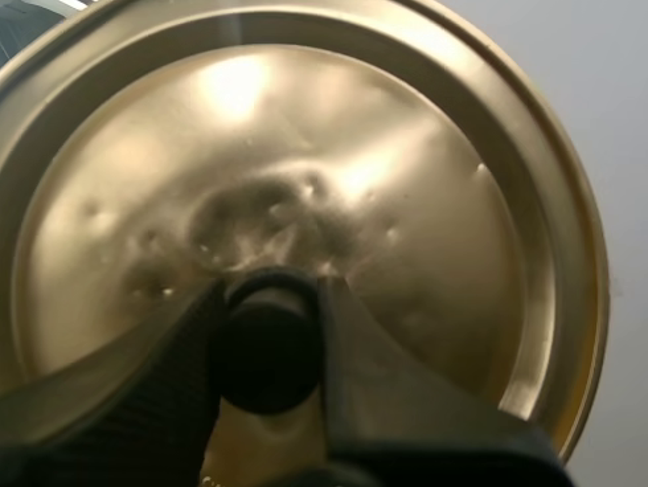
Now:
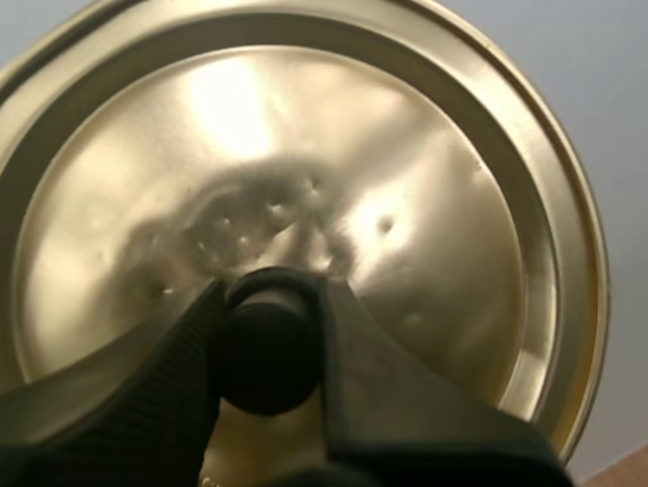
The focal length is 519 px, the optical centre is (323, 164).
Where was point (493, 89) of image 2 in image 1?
moved
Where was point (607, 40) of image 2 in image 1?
out of view
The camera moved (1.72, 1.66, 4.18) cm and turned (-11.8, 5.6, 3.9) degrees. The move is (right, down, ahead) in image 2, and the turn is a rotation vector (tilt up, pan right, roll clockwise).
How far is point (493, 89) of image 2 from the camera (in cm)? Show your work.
In image 1: it moved, so can't triangulate
Depth by eye ≈ 13.4 cm
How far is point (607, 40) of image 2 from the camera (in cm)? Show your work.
In image 1: out of view, so can't triangulate
Depth by eye ≈ 37.8 cm
